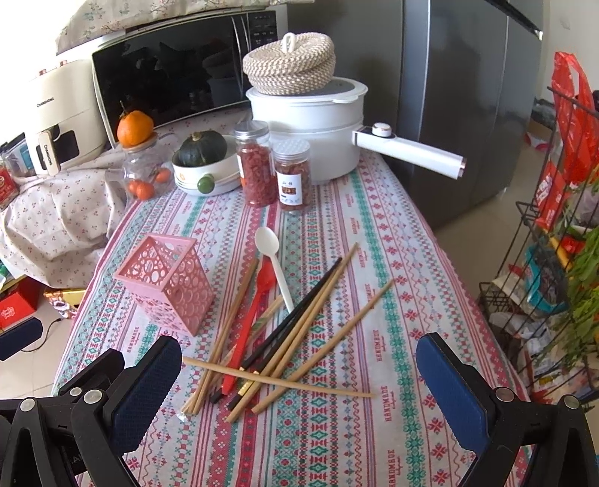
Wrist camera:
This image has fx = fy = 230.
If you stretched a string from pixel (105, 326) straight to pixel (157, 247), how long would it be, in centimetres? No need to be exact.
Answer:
16 centimetres
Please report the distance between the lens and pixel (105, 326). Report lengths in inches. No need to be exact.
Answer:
12 inches
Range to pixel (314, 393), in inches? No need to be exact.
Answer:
10 inches
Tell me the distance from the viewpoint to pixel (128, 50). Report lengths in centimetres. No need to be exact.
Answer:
38 centimetres
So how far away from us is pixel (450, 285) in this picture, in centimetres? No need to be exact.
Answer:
34 centimetres
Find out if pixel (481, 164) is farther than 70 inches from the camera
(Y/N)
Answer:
N
